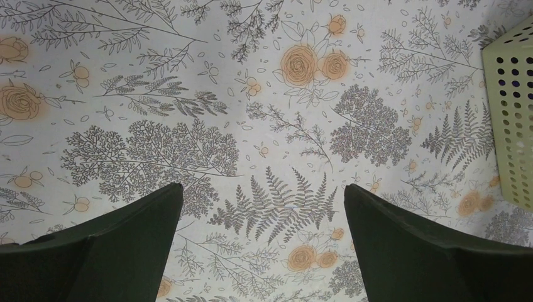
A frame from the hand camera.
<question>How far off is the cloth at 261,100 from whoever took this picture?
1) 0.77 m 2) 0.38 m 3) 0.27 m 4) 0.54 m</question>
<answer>3</answer>
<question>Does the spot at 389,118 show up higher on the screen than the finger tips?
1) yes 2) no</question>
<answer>1</answer>
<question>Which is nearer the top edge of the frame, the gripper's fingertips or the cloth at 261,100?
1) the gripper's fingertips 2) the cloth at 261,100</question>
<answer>2</answer>
